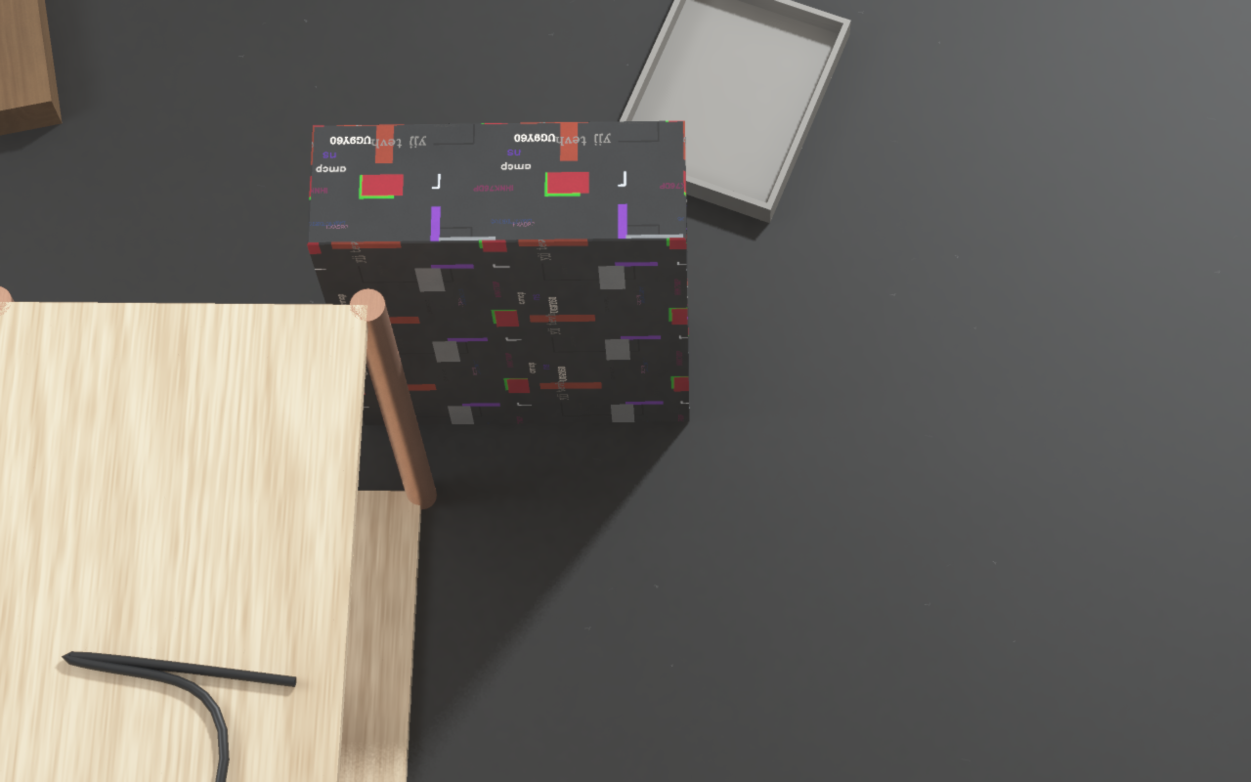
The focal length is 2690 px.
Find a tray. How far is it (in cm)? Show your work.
Position in the image: (740, 92)
Edge pixels: (649, 56), (810, 124)
Span in pixels = √((810 − 649)² + (124 − 56)²) = 175 px
Real span ≈ 9.6 cm
Distance from the camera = focal length × real span / span in pixels = 2690 × 9.6 / 175 = 147.6 cm
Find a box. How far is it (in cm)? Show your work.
Position in the image: (514, 264)
Edge pixels: (317, 276), (687, 271)
Span in pixels = √((687 − 317)² + (276 − 271)²) = 370 px
Real span ≈ 16.7 cm
Distance from the camera = focal length × real span / span in pixels = 2690 × 16.7 / 370 = 121.4 cm
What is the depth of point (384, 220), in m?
1.183
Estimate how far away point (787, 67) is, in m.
1.449
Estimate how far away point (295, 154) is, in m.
1.440
